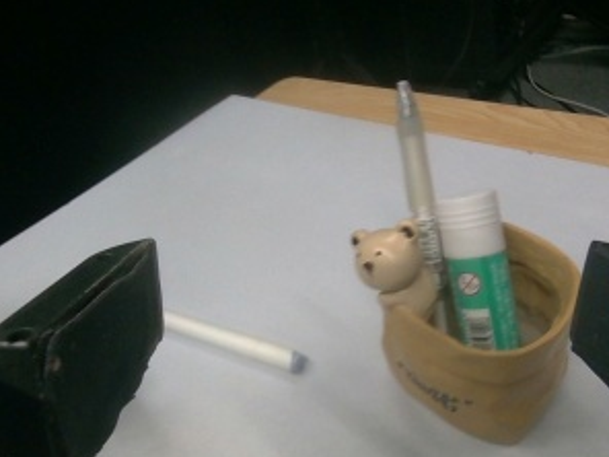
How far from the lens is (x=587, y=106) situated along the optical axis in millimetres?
1404

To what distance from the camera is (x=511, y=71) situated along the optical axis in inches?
61.81

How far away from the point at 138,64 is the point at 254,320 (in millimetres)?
730

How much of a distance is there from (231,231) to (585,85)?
1.585 m

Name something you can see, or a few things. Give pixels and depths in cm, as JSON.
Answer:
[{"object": "tan cup", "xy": [476, 363], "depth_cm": 15.8}]

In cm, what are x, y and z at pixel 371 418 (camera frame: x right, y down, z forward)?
(3.4, 9.7, 22.5)

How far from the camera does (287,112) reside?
0.519 m

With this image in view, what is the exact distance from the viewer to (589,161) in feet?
1.143

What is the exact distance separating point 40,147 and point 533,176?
0.742m

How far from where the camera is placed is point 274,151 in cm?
45.9

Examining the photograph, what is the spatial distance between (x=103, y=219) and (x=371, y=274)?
0.360m

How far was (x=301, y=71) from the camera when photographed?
1452 millimetres

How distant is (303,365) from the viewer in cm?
26.1

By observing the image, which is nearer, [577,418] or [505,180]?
[577,418]

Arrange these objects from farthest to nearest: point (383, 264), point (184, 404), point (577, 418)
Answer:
1. point (184, 404)
2. point (577, 418)
3. point (383, 264)

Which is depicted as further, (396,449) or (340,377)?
(340,377)

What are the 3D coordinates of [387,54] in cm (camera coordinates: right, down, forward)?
(29.5, -61.4, 157.4)

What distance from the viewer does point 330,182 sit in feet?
1.286
